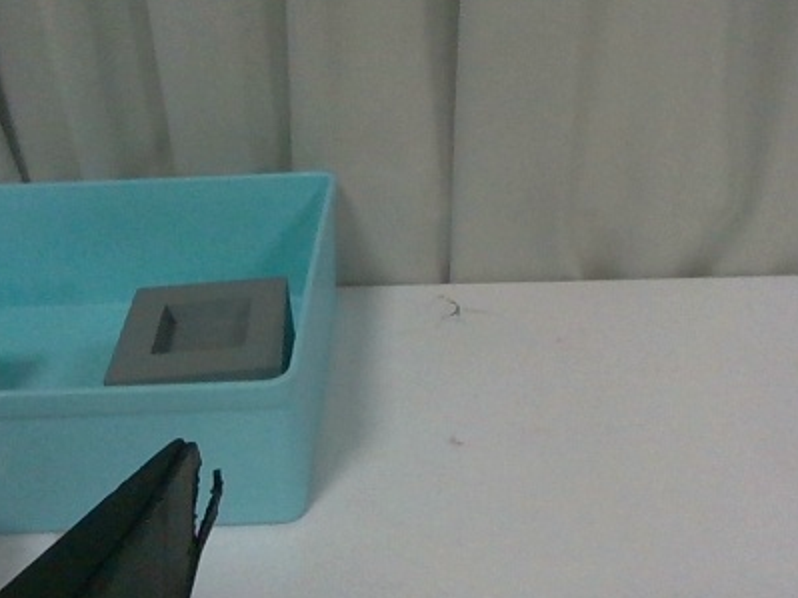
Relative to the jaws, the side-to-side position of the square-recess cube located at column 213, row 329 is 13.2 centimeters to the left.
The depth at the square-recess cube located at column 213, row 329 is 45.9 centimeters.
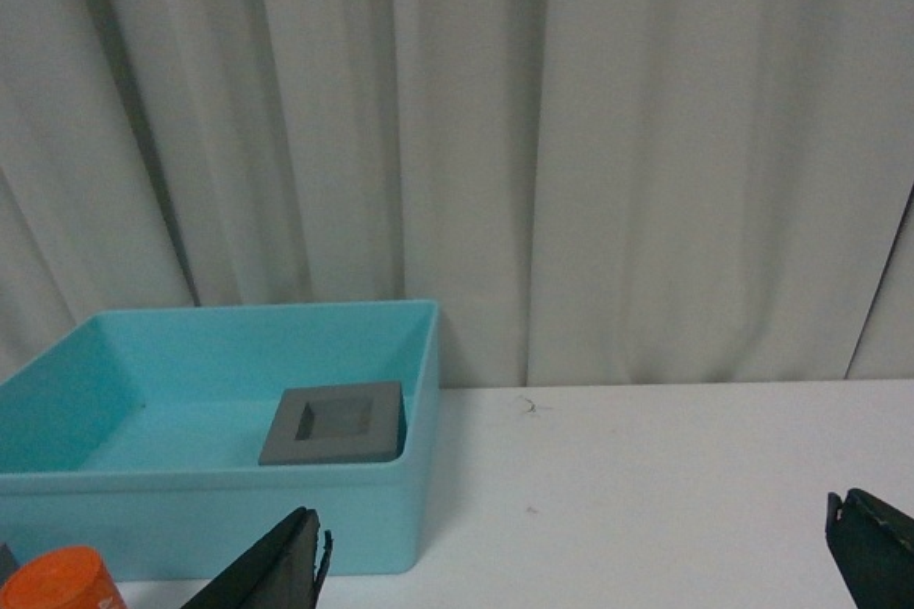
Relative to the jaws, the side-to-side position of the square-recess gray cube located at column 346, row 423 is 12.2 centimeters to the left.
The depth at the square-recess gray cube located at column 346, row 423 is 45.5 centimeters.
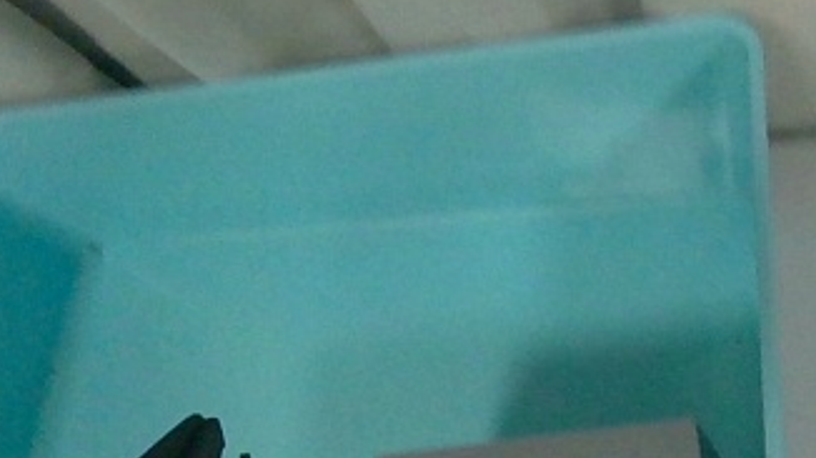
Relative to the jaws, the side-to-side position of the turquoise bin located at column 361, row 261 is 6.7 centimeters to the left.
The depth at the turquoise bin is 40.7 centimeters.
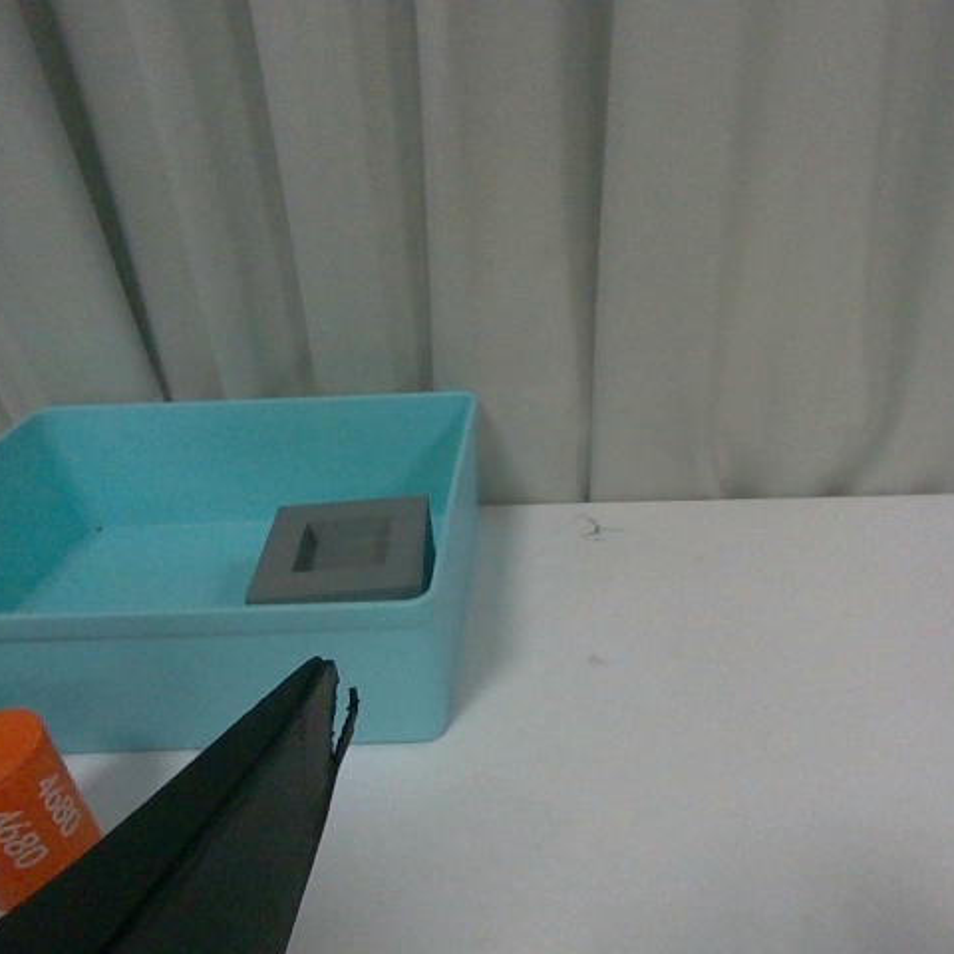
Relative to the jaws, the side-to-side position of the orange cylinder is 23.1 centimeters to the left.
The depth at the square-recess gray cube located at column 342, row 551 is 45.4 centimeters.
